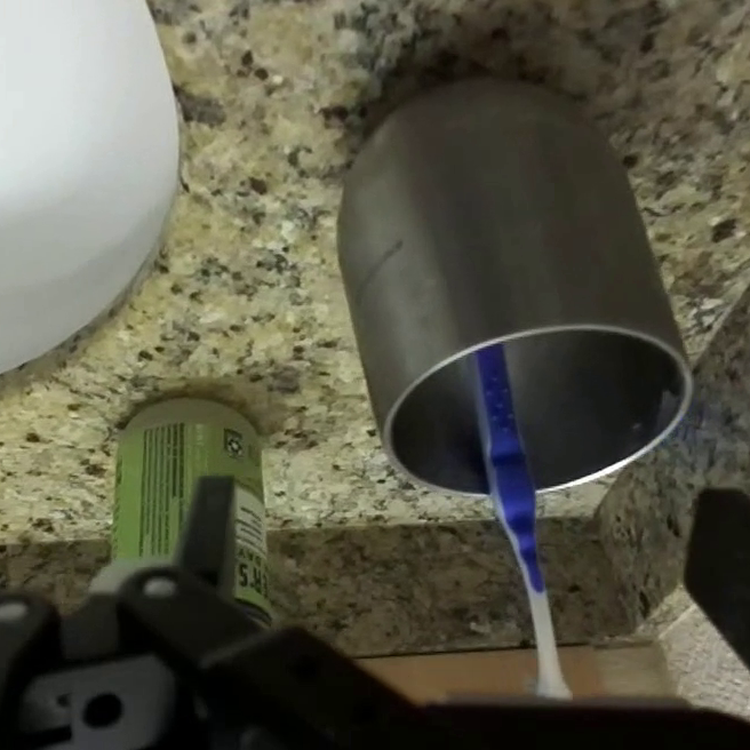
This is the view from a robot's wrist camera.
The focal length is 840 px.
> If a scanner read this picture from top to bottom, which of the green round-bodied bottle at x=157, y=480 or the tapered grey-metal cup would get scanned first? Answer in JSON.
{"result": "the tapered grey-metal cup"}
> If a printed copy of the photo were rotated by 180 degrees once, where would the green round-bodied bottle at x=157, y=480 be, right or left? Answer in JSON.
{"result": "right"}
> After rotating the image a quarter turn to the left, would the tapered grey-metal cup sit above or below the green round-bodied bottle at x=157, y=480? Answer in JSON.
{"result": "above"}
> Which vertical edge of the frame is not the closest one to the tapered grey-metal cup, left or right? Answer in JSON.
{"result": "left"}
